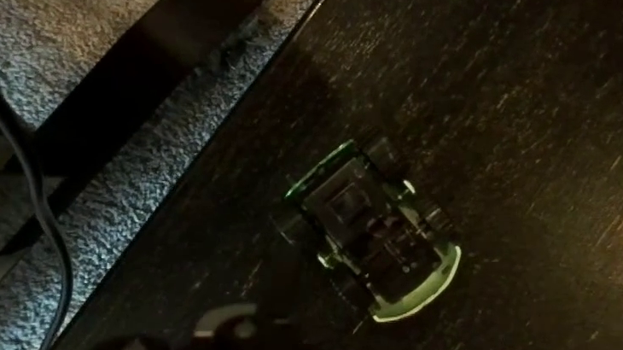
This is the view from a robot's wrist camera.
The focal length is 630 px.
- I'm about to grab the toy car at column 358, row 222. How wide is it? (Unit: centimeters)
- 5.9cm wide.
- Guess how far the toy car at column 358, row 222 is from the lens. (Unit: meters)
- Around 0.316m.
